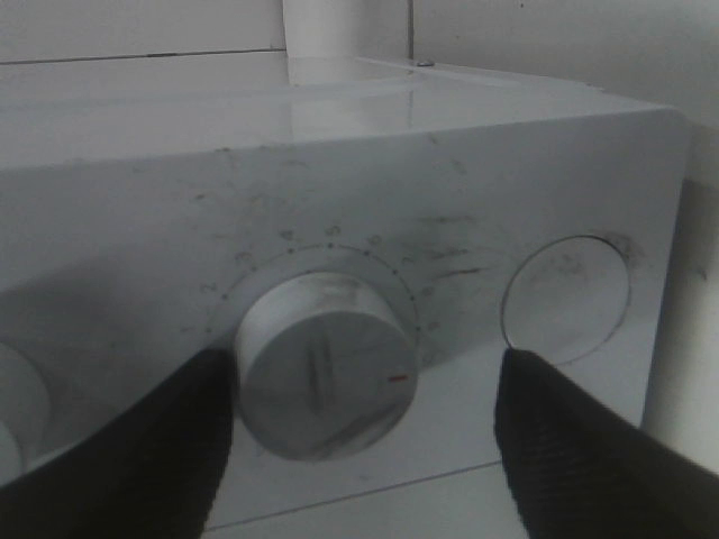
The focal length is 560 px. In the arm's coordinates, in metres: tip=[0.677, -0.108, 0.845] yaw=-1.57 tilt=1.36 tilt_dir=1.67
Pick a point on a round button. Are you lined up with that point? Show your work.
Round button: at (562, 297)
Spot straight below the gripper: (360, 394)
Error right in the picture ~ -0.012 m, ignoring height (the point only appears right of the landing spot because of the viewpoint)
Error up in the picture ~ 0.010 m
Picture right, in the arm's axes = (cos(yaw), sin(yaw)) = (cos(-1.57), sin(-1.57)) = (0.001, -1.000)
Picture up, in the arm's axes = (-sin(yaw), cos(yaw)) = (1.000, 0.001)
Move = error right * picture right + error up * picture up = -0.012 * (0.001, -1.000) + 0.010 * (1.000, 0.001) = (0.010, 0.012) m
New position = tip + move = (0.677, -0.108) + (0.010, 0.012) = (0.687, -0.096) m
Length of the move = sqrt(0.010**2 + 0.012**2) = 0.016 m
Lined up (within 0.02 m)? 0.016 < 0.02, so yes
